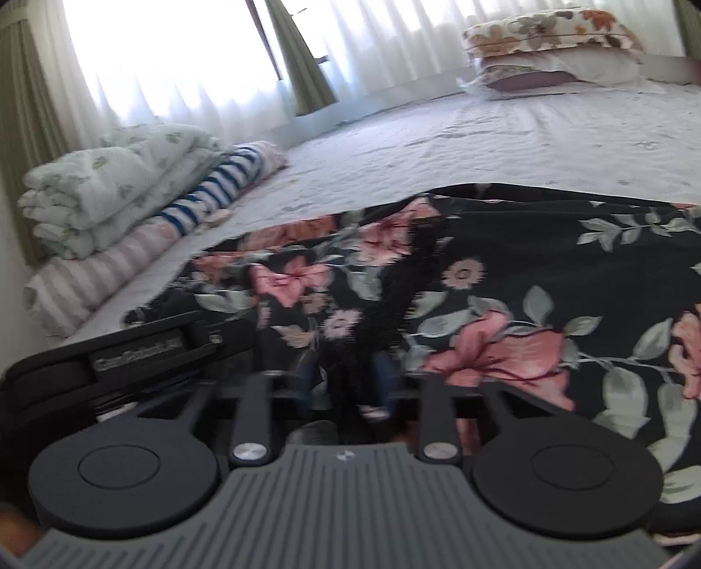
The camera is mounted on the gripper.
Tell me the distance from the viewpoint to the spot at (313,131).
Around 179.1 cm.
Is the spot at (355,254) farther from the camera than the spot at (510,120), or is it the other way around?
It would be the spot at (510,120).
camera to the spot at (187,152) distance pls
Roughly 73.9 cm from the viewpoint.
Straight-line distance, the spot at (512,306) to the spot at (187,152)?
roughly 83.8 cm
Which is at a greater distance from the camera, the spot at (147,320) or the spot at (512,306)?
The spot at (147,320), it's more distant.
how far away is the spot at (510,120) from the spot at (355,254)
Around 60.1 cm.
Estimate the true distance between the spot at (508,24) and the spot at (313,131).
I get 125.8 cm.
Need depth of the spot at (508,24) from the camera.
The spot at (508,24) sits about 78.9 cm away.
